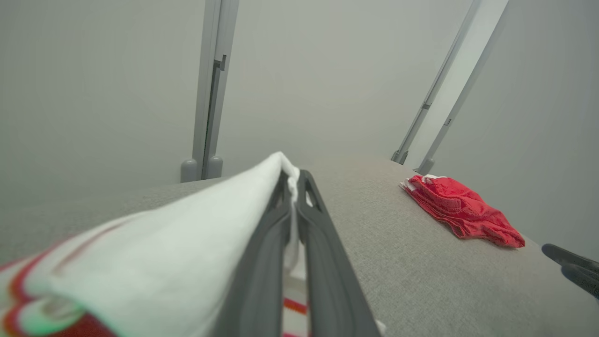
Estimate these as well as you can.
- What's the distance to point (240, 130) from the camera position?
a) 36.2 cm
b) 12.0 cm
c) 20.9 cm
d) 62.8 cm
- d)
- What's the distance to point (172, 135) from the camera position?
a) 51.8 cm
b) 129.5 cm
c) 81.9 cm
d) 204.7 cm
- a)
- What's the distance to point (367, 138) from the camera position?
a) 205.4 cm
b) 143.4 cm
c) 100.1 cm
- c)
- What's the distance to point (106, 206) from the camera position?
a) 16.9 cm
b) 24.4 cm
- b)
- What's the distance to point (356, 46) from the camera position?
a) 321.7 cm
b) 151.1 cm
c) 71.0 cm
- c)
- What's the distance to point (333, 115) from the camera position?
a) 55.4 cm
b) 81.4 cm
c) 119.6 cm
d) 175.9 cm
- b)
